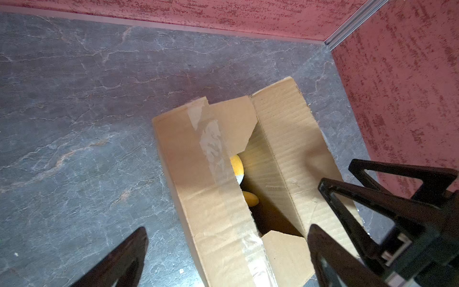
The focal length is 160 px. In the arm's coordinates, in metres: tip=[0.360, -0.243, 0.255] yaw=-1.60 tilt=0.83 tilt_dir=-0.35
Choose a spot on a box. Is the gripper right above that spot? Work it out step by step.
Box: at (210, 199)
Going straight down, the gripper lands at: (200, 219)
Gap right in the picture ~ 0.009 m
Gap up in the picture ~ 0.018 m
Picture right, in the arm's axes = (cos(yaw), sin(yaw)) = (cos(-1.60), sin(-1.60)) = (-0.029, -1.000)
Picture up, in the arm's axes = (-sin(yaw), cos(yaw)) = (1.000, -0.029)
Move = gap right * picture right + gap up * picture up = 0.009 * (-0.029, -1.000) + 0.018 * (1.000, -0.029) = (0.018, -0.010) m
Goal = tip + move = (0.360, -0.243) + (0.018, -0.010) = (0.378, -0.253) m
Distance to move = sqrt(0.018**2 + (-0.010)**2) = 0.021 m
Lined up (within 0.02 m)? 0.021 >= 0.02, so no
